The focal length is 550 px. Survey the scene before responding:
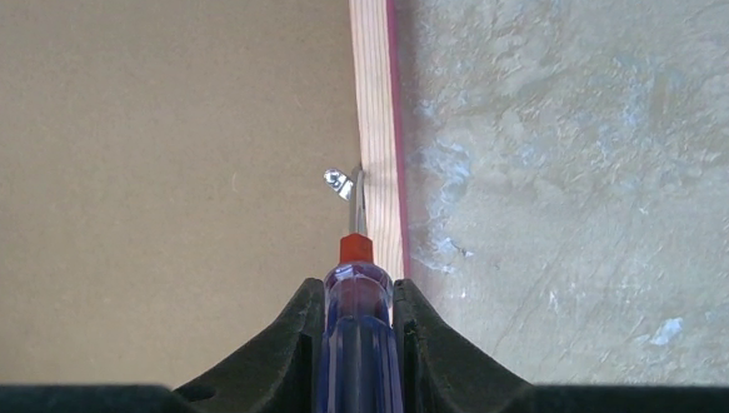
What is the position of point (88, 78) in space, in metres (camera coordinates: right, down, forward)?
(-0.127, -0.059, 0.251)

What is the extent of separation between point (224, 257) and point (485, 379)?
0.658 ft

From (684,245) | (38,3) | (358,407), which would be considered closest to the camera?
(358,407)

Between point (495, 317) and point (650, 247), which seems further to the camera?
point (495, 317)

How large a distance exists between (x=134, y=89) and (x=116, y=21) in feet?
0.097

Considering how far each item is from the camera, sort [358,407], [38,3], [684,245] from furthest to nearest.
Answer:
[38,3] → [684,245] → [358,407]

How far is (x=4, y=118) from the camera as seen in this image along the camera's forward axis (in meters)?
0.264

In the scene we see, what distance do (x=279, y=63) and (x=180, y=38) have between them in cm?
4.6

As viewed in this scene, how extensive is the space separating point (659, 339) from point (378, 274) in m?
0.165

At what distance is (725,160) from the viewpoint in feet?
0.705

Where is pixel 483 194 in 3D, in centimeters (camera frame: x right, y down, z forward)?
(5.2, -0.5, 23.7)

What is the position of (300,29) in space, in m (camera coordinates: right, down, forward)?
(-0.027, -0.073, 0.229)

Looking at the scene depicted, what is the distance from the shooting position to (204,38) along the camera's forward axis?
0.237 m

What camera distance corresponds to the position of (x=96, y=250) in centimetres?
27.1

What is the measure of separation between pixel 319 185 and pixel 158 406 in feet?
0.694

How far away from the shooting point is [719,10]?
20.4cm

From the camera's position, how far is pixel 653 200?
22.4cm

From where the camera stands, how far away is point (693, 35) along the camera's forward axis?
8.16 inches

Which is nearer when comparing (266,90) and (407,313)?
(407,313)

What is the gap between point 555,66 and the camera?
219mm

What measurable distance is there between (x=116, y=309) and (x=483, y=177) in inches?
7.67

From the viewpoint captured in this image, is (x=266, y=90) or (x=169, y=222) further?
(x=169, y=222)

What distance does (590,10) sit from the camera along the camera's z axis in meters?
0.212
